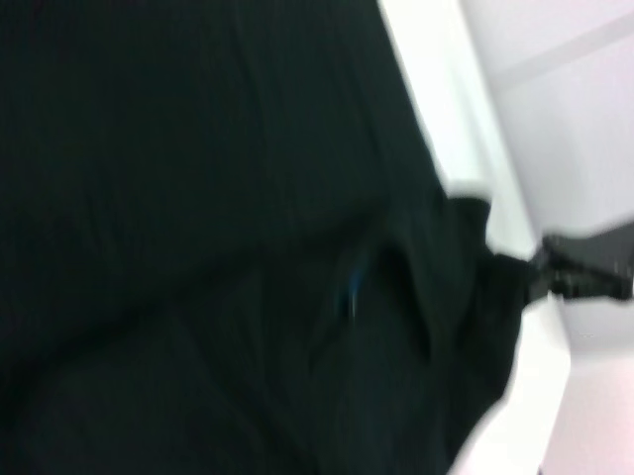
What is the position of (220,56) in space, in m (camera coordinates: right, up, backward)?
(-0.047, 0.096, -0.315)

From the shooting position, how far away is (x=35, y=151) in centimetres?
21.2

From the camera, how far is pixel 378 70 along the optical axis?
19.48 inches

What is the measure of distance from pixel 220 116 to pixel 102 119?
0.243ft

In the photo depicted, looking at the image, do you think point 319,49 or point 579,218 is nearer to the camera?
point 319,49

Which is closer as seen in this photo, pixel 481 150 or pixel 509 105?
pixel 481 150

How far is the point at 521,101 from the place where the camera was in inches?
32.81

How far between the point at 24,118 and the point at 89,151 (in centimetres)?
2.6

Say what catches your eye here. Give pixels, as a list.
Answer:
- label [354, 287]

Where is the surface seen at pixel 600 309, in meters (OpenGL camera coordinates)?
(0.397, -0.093, -0.833)

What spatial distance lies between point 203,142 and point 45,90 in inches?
3.15

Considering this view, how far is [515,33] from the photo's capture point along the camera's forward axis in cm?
82.0

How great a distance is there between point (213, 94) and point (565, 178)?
0.66 metres

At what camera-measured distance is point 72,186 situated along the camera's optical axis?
0.22 metres

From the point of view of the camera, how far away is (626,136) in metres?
0.79

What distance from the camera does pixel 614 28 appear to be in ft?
2.50

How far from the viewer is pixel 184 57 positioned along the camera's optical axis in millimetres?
291

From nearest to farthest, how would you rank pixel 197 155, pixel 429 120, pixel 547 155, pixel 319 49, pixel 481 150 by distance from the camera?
1. pixel 197 155
2. pixel 319 49
3. pixel 429 120
4. pixel 481 150
5. pixel 547 155
